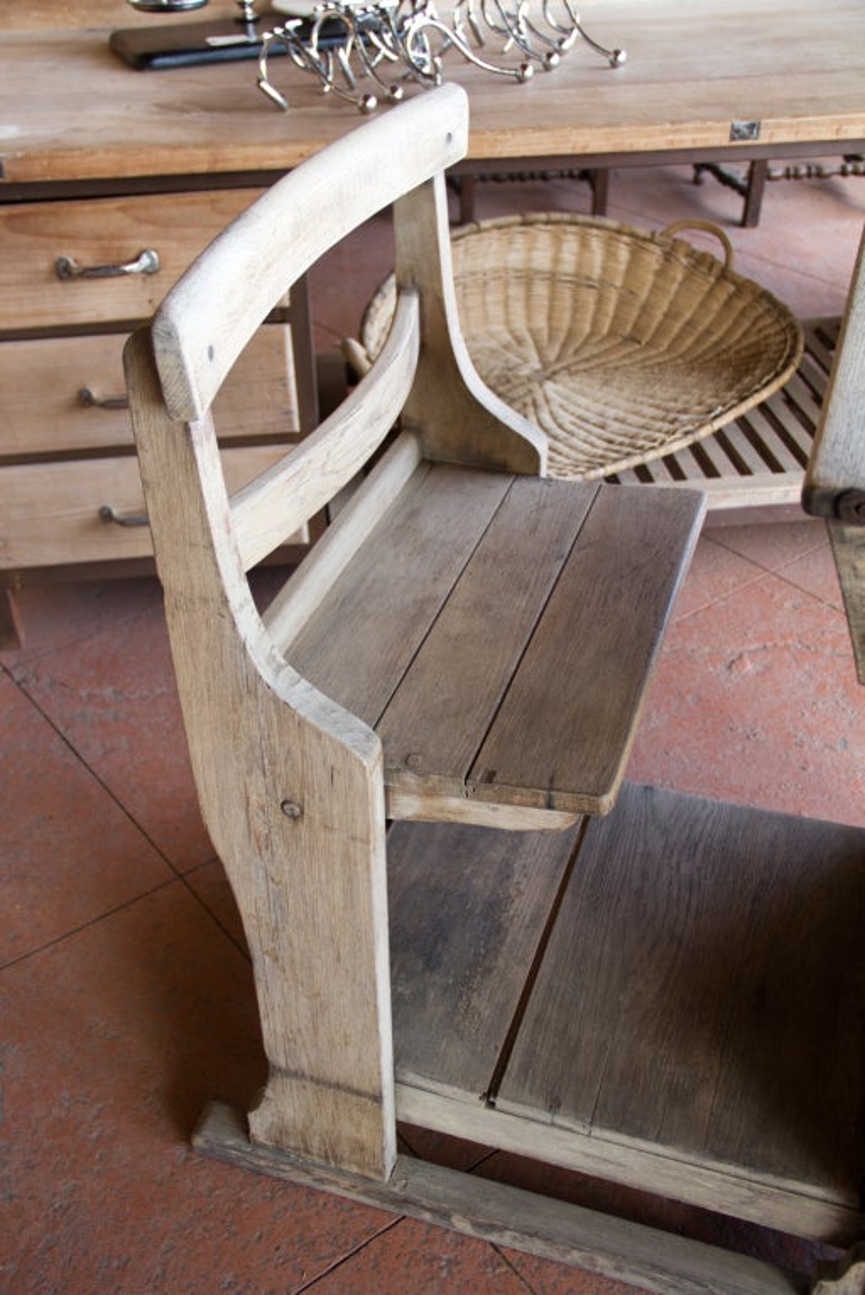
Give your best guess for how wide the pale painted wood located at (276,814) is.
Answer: 13.8 cm
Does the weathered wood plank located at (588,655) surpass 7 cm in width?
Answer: Yes
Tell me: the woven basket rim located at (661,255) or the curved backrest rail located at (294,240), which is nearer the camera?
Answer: The curved backrest rail
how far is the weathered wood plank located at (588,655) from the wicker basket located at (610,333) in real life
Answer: 122.3 cm
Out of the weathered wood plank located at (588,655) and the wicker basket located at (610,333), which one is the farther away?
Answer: The wicker basket
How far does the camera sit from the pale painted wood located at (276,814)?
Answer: 153.2 cm
